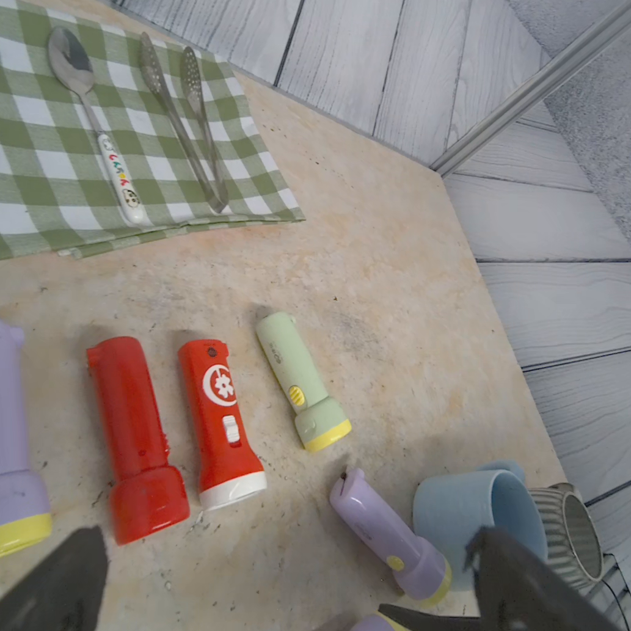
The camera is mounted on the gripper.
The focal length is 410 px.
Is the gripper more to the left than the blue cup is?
Yes.
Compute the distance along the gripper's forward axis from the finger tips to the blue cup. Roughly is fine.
203 mm.
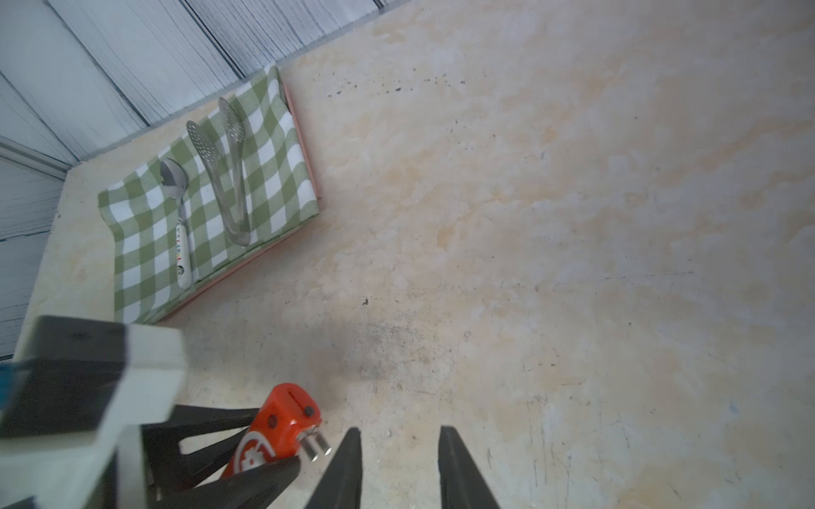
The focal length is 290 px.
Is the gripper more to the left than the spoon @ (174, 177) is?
No.
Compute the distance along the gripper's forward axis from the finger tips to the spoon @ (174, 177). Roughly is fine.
315 mm.
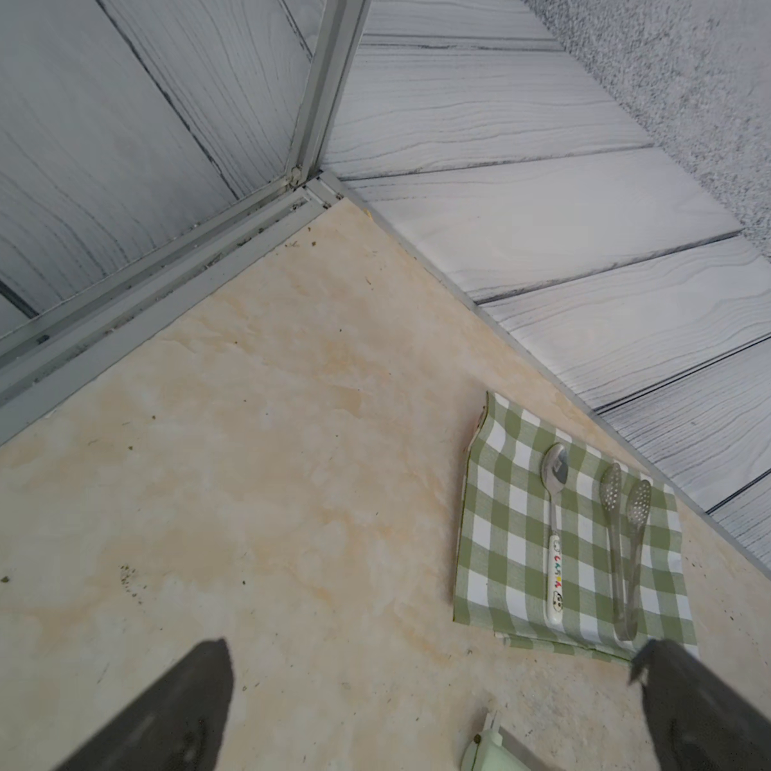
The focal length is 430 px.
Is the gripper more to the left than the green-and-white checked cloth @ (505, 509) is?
Yes.
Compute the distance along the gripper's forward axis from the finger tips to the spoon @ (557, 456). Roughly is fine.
353 mm.
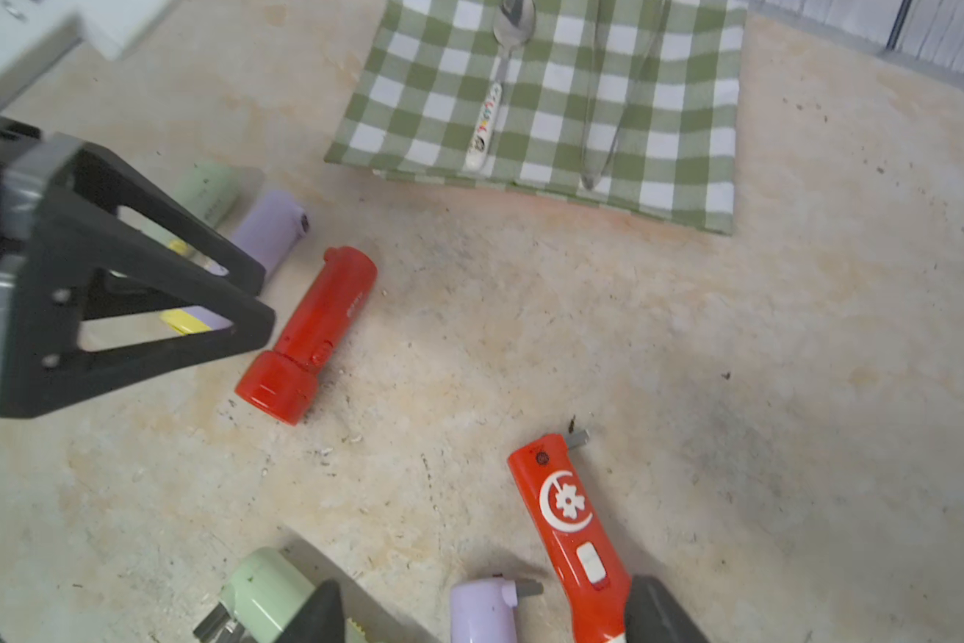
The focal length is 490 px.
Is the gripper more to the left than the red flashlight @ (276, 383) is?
No.
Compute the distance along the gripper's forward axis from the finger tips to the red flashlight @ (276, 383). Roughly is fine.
195 mm.
